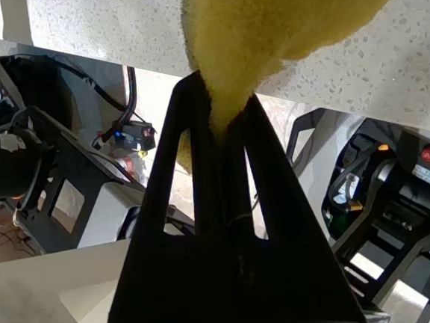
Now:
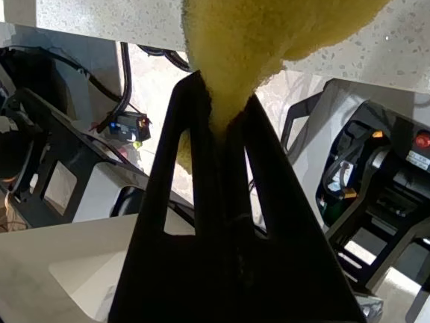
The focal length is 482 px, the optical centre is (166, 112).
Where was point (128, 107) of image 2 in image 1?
[133, 116]
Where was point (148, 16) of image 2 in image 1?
[157, 43]
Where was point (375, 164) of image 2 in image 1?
[380, 177]
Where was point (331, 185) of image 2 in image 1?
[337, 197]
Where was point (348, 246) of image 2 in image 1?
[354, 259]
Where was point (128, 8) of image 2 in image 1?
[136, 34]
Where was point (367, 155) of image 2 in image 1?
[373, 168]
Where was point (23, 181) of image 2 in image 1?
[31, 198]
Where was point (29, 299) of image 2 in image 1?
out of view
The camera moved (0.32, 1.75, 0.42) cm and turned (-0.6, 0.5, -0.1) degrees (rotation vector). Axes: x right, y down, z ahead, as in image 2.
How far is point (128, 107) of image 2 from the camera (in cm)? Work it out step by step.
Match in image 1: (133, 116)
Lens distortion: small
With the camera's turn undone = (133, 116) rotated by (0.6, -0.5, 0.1) degrees = (129, 111)
Disparity in y = 111 − 107 = 4 px, too small to triangulate
Depth ≈ 198.1 cm
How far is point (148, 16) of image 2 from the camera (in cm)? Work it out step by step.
Match in image 1: (157, 43)
Lens distortion: small
With the camera's turn undone = (157, 43) rotated by (0.6, -0.5, 0.1) degrees = (153, 38)
Disparity in y = 38 − 16 = 22 px
Pixels from centre = 38 − 112 = -74 px
Depth = (focal length × move down − pixels from centre × move ahead) / disparity = (482 × 1.75 − (-74) × 0.42) / 22 = (843.5 − (-31.08)) / 22 = 874.58 / 22 = 39.8 cm
